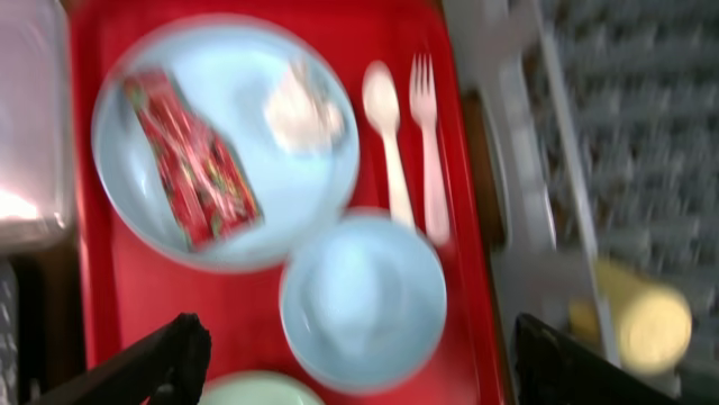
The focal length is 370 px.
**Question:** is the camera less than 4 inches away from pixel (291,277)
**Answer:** no

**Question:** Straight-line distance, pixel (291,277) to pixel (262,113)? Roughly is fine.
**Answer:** around 5 inches

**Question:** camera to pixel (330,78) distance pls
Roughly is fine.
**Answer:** around 12 inches

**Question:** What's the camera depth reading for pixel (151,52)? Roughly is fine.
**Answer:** around 10 inches

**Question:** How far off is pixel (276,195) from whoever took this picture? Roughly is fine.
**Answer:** around 11 inches

